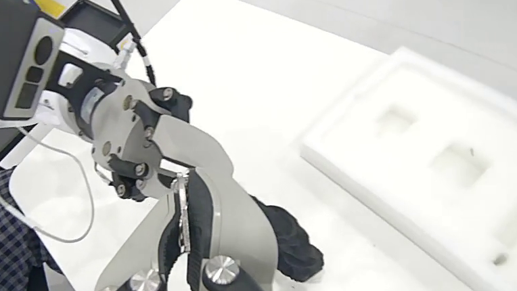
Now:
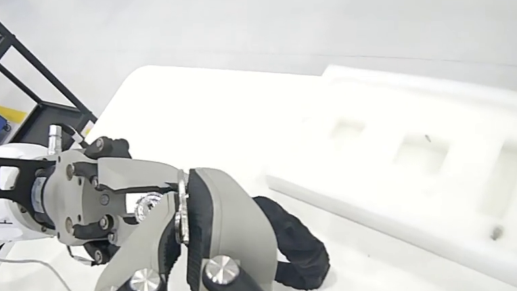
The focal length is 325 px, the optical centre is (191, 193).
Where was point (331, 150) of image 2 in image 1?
[372, 135]
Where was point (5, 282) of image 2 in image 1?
[25, 177]
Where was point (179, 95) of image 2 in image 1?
[233, 32]
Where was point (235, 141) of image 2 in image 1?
[278, 98]
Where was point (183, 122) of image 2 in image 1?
[230, 63]
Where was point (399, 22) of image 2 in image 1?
[479, 11]
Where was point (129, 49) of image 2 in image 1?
out of view
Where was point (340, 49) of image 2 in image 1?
[408, 22]
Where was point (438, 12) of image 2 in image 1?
out of view
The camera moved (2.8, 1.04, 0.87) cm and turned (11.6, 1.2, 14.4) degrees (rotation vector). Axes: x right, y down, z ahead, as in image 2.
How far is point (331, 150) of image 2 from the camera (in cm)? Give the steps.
Same point in image 1: (372, 135)
Lens distortion: too large to triangulate
Estimated depth ≈ 41.9 cm
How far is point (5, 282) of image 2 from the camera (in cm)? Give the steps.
Same point in image 1: (25, 177)
Lens distortion: small
With the camera's turn undone = (25, 177) rotated by (-11.6, -1.2, -14.4) degrees = (22, 287)
Parallax in x = 22 − 5 = 17 px
Pixels from centre = 22 − 191 = -169 px
Depth = (focal length × move right − pixels from centre × move ahead) / parallax = (325 × 2.8 − (-169) × 0.87) / 17 = (910 − (-147.03)) / 17 = 1057.03 / 17 = 62.2 cm
